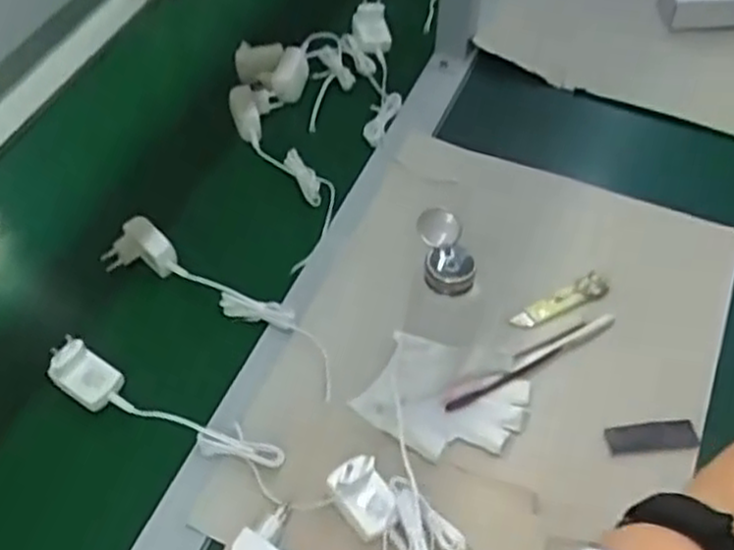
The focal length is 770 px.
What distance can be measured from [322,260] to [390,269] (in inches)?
2.78

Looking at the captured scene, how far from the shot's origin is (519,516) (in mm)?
628

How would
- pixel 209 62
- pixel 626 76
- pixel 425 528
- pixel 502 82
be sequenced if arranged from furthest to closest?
pixel 209 62 → pixel 626 76 → pixel 502 82 → pixel 425 528

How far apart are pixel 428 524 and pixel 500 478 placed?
83 mm

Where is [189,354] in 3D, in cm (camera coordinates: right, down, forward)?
(-17.7, 7.9, 75.8)

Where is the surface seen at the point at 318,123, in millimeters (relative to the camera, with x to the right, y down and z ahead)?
(-57, -180, 913)

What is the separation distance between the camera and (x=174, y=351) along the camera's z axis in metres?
0.764

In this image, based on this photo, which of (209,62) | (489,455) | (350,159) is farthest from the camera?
(209,62)

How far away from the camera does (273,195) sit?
0.887 m

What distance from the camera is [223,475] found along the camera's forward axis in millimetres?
626

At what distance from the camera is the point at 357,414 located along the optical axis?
669 mm

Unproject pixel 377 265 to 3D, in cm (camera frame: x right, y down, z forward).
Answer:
(1.1, -1.0, 79.7)

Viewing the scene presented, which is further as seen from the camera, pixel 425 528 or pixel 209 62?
pixel 209 62

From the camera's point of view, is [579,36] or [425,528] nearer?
[425,528]

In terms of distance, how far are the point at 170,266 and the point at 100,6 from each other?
54.4 centimetres

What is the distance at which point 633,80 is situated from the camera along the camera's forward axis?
1097mm

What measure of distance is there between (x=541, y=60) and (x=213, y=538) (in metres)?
0.761

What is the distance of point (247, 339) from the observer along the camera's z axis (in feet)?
2.416

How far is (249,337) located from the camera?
73.5 cm

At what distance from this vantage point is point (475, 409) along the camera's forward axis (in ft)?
2.174

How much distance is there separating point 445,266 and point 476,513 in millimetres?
201

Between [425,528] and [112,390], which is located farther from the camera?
[112,390]

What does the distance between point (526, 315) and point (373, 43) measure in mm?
429
